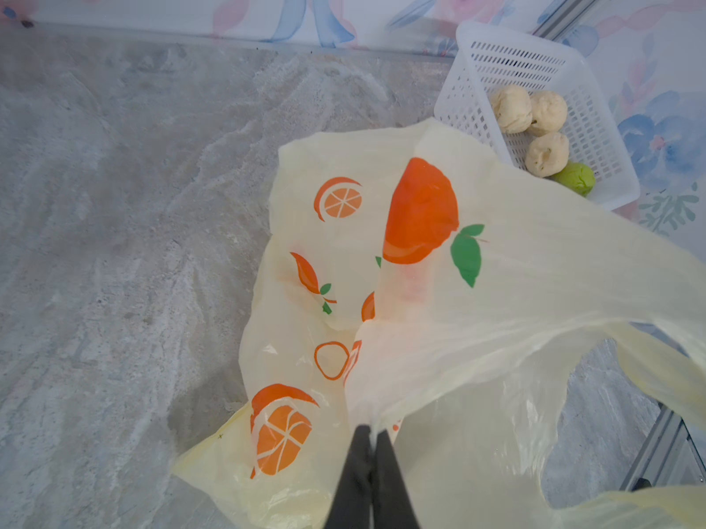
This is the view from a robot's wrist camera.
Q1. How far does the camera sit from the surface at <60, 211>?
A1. 245 millimeters.

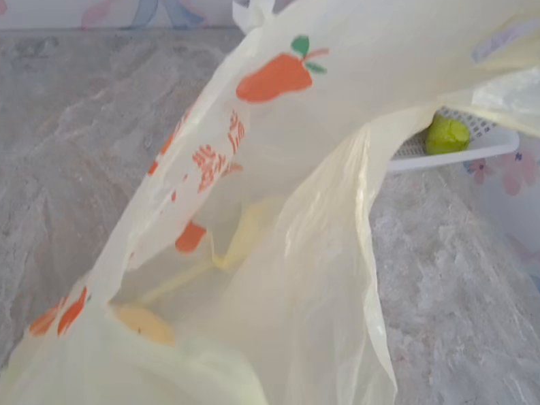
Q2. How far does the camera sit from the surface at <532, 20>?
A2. 193 millimeters.

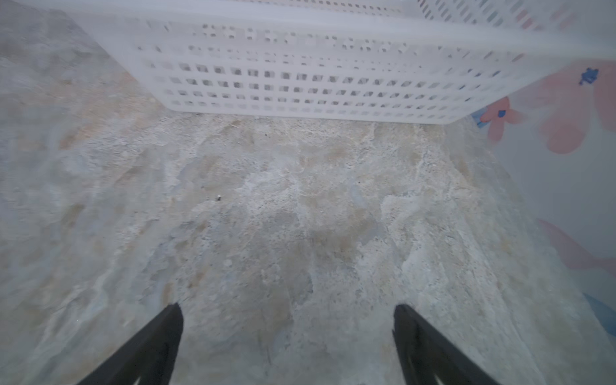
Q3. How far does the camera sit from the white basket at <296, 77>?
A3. 152 millimeters.

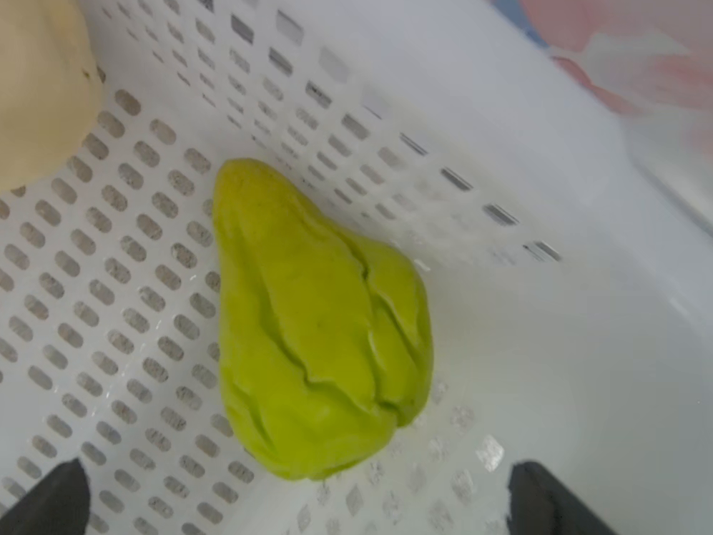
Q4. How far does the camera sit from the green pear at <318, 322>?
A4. 127 millimeters.

